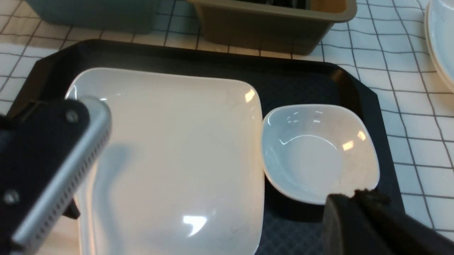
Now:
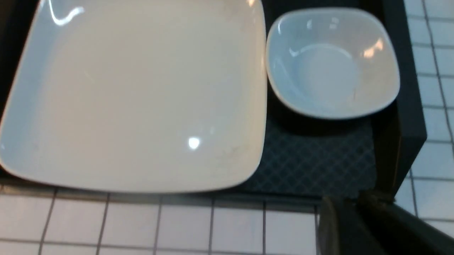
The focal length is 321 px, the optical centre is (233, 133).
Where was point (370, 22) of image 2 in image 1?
[351, 116]
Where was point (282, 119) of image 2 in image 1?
[274, 204]
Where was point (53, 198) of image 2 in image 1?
out of view
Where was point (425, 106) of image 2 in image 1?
[406, 192]
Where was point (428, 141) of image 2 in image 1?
hidden
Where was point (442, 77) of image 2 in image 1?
[420, 165]
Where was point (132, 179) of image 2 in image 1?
out of view
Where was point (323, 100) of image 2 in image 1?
[312, 185]
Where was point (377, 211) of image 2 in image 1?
on the gripper
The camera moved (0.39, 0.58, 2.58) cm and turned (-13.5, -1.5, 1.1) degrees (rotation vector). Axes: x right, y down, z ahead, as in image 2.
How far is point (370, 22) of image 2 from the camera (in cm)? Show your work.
In image 1: (351, 116)
Lens distortion: small
Corrected for the turn = (351, 116) rotated by (13.5, 1.5, -1.1) degrees = (365, 35)
Shift in y = 35 - 22 = 13 px
Pixels from centre = 35 - 133 = -98 px
Depth = (focal length * move down - pixels from centre * move ahead) / shift = (321 * 0.58 - (-98) * 2.58) / 13 = (186.18 - (-252.84)) / 13 = 439.02 / 13 = 33.8 cm
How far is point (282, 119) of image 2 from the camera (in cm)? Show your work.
In image 1: (274, 204)
Lens distortion: small
Corrected for the turn = (274, 204) rotated by (13.5, 1.5, -1.1) degrees = (282, 126)
Shift in y = 126 - 119 = 7 px, too small to triangulate
Estimated depth ~ 32.6 cm
